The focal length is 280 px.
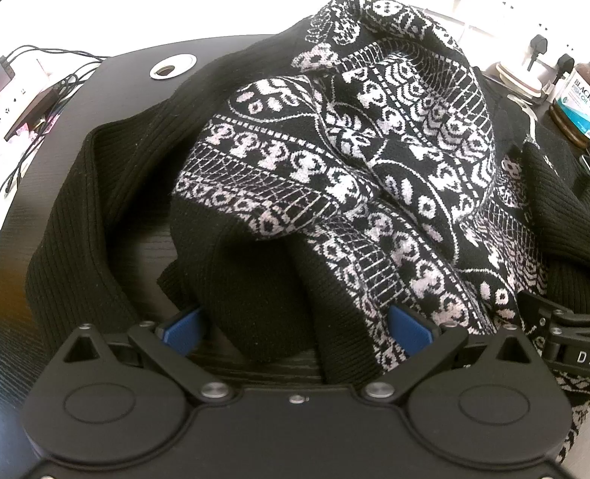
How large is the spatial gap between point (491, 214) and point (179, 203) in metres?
0.200

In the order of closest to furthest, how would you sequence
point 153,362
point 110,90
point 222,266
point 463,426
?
point 463,426 < point 153,362 < point 222,266 < point 110,90

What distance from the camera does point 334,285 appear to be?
0.417ft

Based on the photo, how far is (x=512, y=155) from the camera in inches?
6.79

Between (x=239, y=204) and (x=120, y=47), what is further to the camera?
(x=120, y=47)

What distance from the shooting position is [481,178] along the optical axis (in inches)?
4.90

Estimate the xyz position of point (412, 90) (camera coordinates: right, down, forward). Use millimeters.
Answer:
(72, -93, 146)

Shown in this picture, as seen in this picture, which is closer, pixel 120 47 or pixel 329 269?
pixel 329 269

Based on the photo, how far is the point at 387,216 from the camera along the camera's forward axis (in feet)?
0.473

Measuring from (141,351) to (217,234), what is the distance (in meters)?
0.060

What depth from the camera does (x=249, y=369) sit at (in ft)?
0.436

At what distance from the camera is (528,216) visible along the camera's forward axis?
0.157 m

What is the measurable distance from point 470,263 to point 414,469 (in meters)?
0.123

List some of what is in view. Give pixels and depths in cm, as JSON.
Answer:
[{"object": "dark round table", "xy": [120, 79], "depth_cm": 25.6}]

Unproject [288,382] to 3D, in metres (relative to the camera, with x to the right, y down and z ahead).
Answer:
(-0.004, 0.073, 0.130)

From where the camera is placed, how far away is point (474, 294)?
0.128 metres

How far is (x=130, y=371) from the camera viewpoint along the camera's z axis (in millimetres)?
58

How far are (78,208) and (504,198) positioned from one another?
0.996 feet
